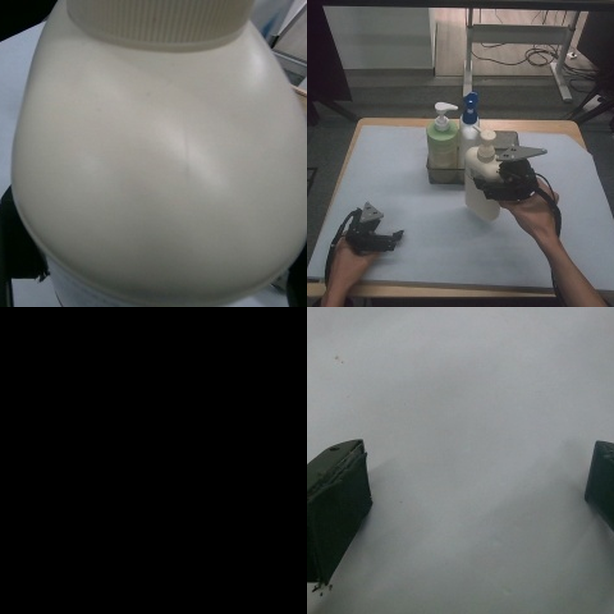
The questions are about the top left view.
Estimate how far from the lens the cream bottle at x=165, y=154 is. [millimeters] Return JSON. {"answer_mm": 60}
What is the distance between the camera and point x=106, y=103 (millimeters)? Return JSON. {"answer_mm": 62}
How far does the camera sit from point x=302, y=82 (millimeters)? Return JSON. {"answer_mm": 1473}
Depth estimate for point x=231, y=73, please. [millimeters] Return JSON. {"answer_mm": 69}
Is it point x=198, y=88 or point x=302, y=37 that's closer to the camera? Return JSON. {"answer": "point x=198, y=88"}
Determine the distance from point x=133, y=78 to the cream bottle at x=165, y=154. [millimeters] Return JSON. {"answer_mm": 19}
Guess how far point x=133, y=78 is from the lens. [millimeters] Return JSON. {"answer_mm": 64}
